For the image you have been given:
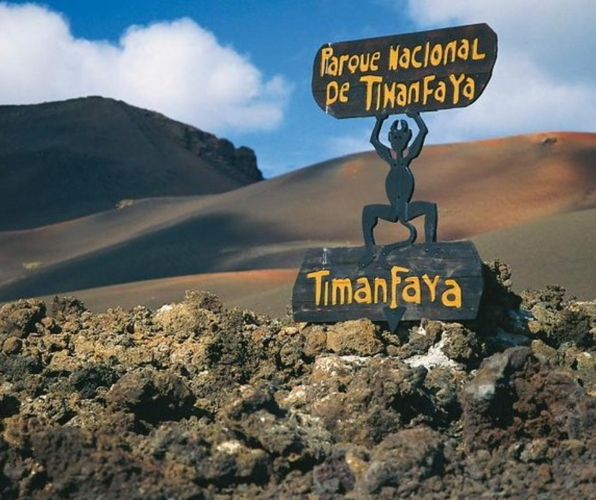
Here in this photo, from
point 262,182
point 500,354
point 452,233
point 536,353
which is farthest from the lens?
point 262,182

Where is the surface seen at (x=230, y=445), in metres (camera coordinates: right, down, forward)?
(-0.31, 0.90, 5.29)

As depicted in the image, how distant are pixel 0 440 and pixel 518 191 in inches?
1853

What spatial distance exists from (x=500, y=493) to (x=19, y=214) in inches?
2965

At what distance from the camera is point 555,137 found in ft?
184

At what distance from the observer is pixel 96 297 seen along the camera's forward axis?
30.7 metres

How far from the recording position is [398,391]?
6.11m

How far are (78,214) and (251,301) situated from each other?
5533 centimetres

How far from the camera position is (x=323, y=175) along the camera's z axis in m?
58.8

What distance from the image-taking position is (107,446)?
510 cm

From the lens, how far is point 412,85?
28.7ft

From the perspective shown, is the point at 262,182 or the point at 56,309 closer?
the point at 56,309

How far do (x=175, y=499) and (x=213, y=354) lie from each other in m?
2.94

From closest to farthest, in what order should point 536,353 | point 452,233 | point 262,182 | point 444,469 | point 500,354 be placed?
point 444,469 < point 500,354 < point 536,353 < point 452,233 < point 262,182

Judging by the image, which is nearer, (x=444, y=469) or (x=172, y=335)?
(x=444, y=469)

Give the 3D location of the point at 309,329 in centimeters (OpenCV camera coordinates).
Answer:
(8, 56, 812)

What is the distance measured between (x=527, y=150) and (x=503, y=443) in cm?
5119

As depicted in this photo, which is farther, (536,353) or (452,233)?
(452,233)

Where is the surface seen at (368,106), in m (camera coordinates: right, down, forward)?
(0.54, -1.11, 8.91)

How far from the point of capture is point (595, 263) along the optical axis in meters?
22.8

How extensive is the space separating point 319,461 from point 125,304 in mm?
23531

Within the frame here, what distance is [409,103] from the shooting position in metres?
8.74

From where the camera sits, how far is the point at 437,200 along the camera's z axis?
5175 centimetres
